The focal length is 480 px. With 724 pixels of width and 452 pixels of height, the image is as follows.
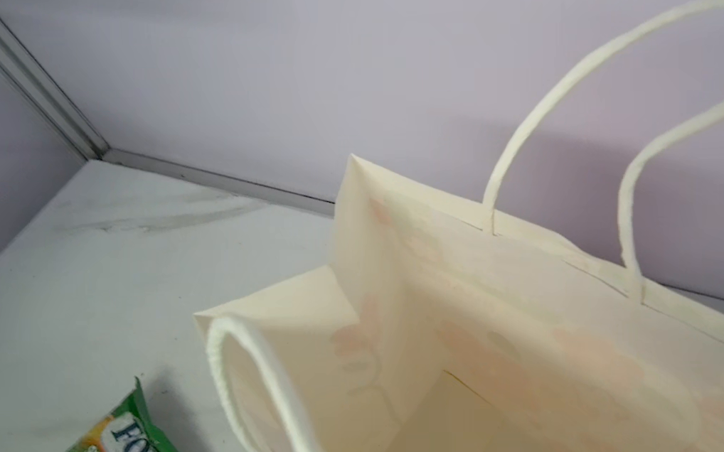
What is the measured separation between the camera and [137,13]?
52.3 cm

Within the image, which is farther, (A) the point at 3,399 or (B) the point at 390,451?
(A) the point at 3,399

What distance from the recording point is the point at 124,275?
1.988ft

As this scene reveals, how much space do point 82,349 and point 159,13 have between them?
1.089 feet

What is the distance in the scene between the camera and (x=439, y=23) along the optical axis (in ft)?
1.154

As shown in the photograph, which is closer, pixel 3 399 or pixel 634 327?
pixel 634 327

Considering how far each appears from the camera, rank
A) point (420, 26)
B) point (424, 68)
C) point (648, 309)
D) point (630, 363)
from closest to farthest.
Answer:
point (648, 309) < point (630, 363) < point (420, 26) < point (424, 68)

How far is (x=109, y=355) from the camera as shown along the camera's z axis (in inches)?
21.38

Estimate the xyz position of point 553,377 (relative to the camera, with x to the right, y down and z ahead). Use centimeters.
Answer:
(11.4, 8.5, 26.5)

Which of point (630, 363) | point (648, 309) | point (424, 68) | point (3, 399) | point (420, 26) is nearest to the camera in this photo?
point (648, 309)

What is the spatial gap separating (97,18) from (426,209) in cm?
49.1

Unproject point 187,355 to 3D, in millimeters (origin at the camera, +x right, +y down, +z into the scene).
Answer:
(-170, 124, 515)

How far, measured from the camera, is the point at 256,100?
20.79 inches

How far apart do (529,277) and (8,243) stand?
0.725m

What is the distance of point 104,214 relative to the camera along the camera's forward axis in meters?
0.680

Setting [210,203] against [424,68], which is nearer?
[424,68]

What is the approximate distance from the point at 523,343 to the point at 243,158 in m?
0.459

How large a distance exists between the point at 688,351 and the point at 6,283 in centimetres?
72.7

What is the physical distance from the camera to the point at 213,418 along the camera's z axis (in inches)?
18.36

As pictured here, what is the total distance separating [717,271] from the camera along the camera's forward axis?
374 mm

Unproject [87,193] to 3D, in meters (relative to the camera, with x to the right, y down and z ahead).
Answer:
(-0.355, -0.037, 0.715)

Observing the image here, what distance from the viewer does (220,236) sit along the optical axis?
0.603 meters

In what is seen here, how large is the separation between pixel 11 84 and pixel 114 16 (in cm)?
25.3
